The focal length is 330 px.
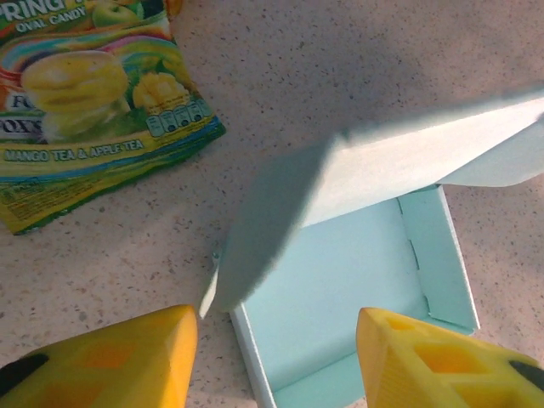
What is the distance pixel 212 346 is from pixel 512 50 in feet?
1.456

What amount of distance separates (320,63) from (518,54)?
0.269 m

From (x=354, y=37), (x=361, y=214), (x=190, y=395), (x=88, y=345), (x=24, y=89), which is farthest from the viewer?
(x=354, y=37)

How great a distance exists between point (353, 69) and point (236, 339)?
9.48 inches

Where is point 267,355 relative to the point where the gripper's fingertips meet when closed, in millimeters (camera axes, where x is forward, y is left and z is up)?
(123, 4, -66)

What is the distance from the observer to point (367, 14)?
312 mm

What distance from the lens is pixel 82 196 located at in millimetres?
196

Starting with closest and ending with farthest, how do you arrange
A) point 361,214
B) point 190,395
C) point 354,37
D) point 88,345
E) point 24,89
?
point 88,345 → point 24,89 → point 190,395 → point 361,214 → point 354,37

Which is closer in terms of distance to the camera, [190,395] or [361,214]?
[190,395]

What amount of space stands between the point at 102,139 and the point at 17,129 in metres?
0.041

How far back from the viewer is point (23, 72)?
17.2 centimetres

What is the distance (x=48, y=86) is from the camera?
0.175m

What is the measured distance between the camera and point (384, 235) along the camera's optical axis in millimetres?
262

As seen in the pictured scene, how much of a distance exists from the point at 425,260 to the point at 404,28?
23.0 cm

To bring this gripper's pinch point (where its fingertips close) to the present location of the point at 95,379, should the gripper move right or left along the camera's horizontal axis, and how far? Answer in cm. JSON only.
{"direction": "left", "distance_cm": 3.2}

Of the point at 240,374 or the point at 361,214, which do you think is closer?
the point at 240,374

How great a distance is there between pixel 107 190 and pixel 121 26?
9.4cm

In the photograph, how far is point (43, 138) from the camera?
0.175 m

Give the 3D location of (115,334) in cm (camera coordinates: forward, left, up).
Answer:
(7.2, 3.5, -2.9)

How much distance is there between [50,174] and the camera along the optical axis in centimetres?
18.0

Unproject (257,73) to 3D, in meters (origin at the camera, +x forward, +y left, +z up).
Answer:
(0.259, 0.011, 0.102)

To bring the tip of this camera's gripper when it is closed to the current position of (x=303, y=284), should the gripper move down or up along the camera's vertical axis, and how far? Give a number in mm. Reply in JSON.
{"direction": "down", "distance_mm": 23}

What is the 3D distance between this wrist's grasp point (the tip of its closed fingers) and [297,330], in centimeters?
14.4

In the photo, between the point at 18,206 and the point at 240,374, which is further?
the point at 240,374

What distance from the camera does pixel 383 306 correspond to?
0.252m

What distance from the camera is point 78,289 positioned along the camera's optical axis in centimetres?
19.0

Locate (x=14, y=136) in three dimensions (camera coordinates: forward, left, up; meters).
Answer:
(0.172, 0.135, 0.035)
